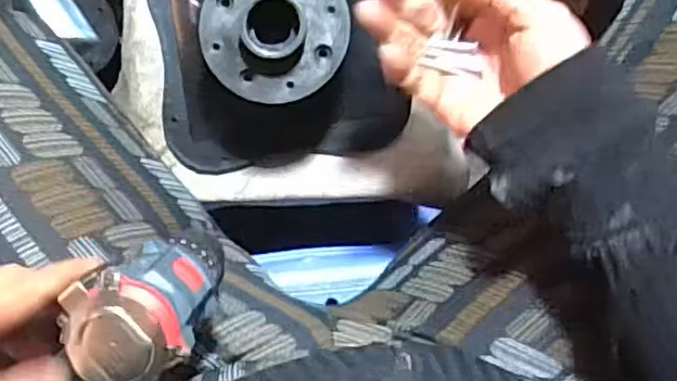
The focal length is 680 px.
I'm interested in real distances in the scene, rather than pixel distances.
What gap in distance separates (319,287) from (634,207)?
0.263 metres

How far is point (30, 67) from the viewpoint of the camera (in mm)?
423

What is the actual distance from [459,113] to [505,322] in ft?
0.416

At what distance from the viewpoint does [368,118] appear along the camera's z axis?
1.692 feet

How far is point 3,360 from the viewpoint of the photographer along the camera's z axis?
11.31 inches

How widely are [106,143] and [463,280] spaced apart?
0.246 metres

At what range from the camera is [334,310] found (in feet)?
1.539

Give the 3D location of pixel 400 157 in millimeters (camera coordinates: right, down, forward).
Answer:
(45, -25, 528)

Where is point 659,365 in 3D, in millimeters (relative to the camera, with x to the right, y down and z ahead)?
(146, 81, 345)

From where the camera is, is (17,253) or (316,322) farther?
(316,322)

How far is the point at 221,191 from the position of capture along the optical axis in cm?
52.2

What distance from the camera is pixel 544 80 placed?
35.4 centimetres

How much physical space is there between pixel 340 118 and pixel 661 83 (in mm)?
207

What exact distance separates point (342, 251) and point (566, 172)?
0.848 ft

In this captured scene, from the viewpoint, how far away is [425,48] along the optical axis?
0.406m

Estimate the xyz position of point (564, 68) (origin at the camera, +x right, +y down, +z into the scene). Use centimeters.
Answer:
(10.8, -6.0, 34.9)

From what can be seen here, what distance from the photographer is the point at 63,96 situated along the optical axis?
431mm

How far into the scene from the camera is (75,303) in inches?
12.56

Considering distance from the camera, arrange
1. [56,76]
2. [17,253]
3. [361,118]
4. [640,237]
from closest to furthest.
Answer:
[640,237]
[17,253]
[56,76]
[361,118]

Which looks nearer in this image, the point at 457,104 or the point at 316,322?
the point at 457,104

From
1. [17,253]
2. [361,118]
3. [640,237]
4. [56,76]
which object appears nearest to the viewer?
[640,237]

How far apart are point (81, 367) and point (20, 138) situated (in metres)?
0.158

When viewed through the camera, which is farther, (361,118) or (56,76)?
(361,118)
